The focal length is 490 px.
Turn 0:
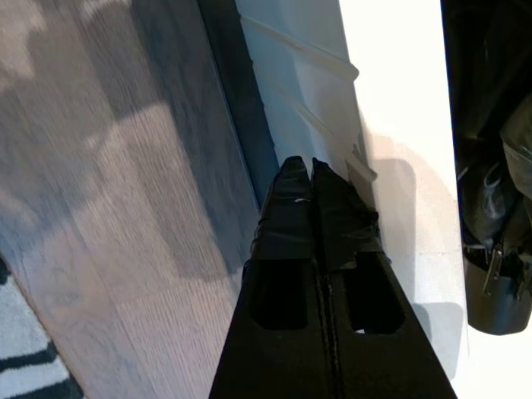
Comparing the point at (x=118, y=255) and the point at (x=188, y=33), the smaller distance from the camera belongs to the point at (x=188, y=33).
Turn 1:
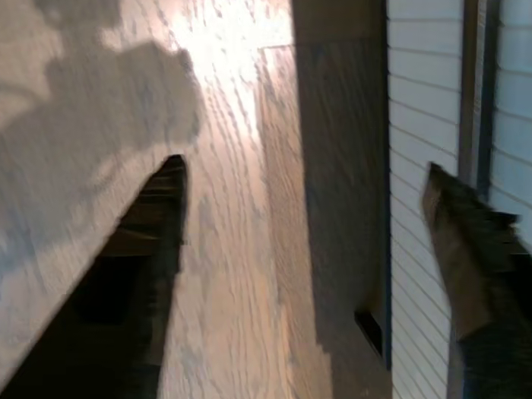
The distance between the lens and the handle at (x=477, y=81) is 9.9 in.
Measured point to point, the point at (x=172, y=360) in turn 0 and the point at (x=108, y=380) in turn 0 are 3.3 in apart.
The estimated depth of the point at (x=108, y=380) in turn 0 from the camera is 24.2 in.
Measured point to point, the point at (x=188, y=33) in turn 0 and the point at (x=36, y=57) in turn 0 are 5.7 in apart.
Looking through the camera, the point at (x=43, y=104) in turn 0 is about 18.7 in away.
